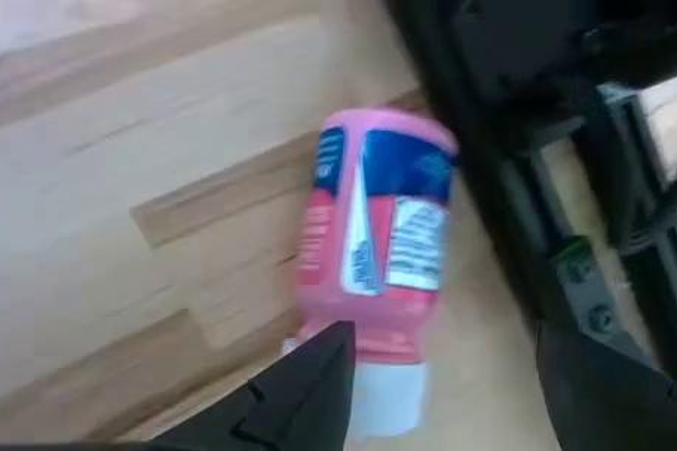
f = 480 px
### To pick up the blue label @ (406, 162), how wide is it across in inches?
0.6

